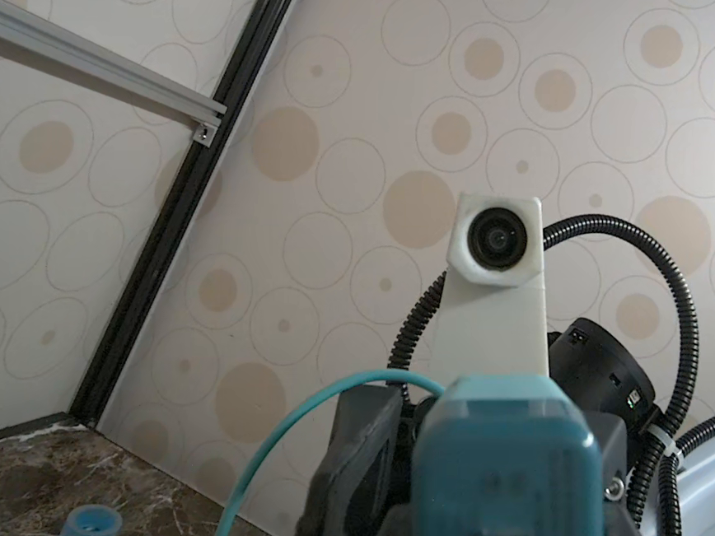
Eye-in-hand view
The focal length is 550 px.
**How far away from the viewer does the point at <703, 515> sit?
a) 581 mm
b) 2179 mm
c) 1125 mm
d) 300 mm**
d

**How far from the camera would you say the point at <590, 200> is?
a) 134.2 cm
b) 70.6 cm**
b

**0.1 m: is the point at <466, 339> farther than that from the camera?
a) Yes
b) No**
a

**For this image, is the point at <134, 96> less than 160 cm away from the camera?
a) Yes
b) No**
a

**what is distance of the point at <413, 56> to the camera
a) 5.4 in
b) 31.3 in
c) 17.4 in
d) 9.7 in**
b

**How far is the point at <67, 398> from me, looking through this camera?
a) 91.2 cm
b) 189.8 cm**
a

